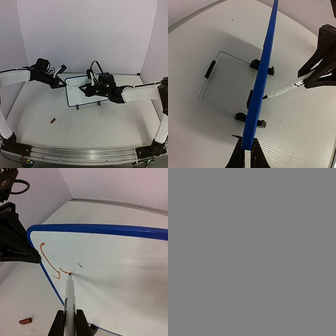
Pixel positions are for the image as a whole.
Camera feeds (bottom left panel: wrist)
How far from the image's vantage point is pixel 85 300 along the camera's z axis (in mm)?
172

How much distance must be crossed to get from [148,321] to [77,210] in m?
0.535

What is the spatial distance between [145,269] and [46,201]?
64.0cm

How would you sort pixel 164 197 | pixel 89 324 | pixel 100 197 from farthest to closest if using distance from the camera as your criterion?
1. pixel 100 197
2. pixel 164 197
3. pixel 89 324

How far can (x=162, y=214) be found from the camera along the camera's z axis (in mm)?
377

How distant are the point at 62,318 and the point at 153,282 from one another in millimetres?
78

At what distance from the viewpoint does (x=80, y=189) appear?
24.45 inches

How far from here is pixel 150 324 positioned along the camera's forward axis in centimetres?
13.1

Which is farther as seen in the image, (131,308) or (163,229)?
(131,308)

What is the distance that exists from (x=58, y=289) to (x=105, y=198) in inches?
20.17

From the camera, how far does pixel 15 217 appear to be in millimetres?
156

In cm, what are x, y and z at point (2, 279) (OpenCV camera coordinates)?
(-34.5, 11.8, 44.4)

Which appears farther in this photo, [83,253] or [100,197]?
[100,197]

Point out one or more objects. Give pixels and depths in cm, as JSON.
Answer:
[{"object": "marker", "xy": [69, 291], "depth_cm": 11.3}]

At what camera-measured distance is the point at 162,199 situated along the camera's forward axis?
1.223 feet

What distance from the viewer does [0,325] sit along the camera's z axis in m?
0.298

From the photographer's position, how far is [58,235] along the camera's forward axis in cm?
11.4

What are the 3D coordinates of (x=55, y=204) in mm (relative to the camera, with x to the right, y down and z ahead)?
(-156, -271, 655)
